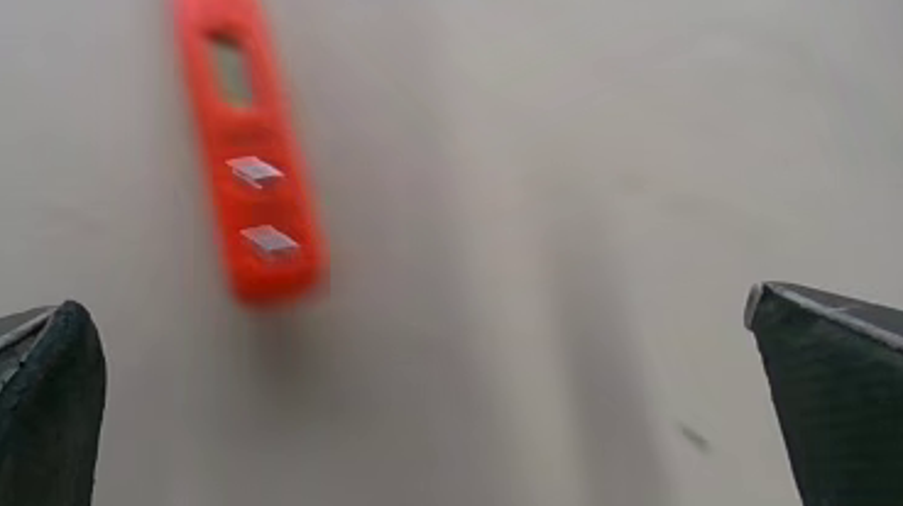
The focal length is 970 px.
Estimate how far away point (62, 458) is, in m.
0.09
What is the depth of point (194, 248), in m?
0.16
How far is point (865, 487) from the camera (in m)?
0.08
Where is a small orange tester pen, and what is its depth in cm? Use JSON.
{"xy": [263, 204], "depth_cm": 15.8}
